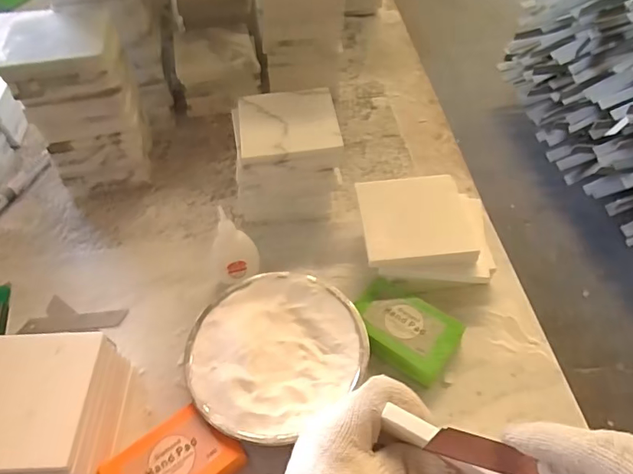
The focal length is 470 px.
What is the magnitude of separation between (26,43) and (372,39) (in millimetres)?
522

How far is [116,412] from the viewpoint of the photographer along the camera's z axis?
392mm

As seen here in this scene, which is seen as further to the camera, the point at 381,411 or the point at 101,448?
the point at 101,448

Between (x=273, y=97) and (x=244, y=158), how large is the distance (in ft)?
0.323

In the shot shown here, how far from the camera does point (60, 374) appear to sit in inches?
14.09

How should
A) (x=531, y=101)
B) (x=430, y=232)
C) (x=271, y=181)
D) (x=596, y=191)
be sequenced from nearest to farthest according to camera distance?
(x=430, y=232)
(x=271, y=181)
(x=596, y=191)
(x=531, y=101)

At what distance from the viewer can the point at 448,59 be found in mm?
2245

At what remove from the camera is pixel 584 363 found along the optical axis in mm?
1296

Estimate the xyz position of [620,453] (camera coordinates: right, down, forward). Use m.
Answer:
(0.151, 0.108, 0.235)

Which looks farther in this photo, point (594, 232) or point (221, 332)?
point (594, 232)

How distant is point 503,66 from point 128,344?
1.830 metres

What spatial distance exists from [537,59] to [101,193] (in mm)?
1648

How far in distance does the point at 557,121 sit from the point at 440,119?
1.175 meters

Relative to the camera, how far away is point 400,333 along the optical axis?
16.27 inches

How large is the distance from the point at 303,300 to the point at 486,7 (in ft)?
7.344

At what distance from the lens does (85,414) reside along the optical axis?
346mm

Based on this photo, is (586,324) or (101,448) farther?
(586,324)

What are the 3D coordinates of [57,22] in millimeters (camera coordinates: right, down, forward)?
(-283, -235, 518)

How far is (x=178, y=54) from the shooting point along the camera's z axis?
2.015 feet

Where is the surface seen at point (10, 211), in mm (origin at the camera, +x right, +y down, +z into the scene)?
(-376, -31, 582)

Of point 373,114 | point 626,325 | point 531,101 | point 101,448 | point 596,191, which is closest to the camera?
point 101,448

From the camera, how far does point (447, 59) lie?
2243 millimetres

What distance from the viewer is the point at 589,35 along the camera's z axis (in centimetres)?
146.5
